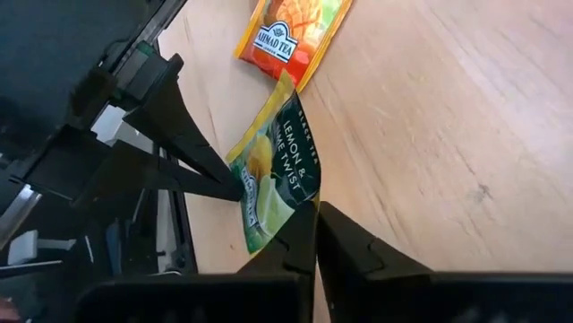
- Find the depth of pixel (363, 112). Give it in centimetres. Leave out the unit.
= 12.3
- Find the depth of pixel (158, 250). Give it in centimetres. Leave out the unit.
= 19.3
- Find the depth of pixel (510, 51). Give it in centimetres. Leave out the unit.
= 9.0
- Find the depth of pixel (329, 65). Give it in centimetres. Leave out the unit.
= 13.8
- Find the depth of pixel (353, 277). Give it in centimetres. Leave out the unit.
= 6.2
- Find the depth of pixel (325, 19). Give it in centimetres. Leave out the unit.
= 14.0
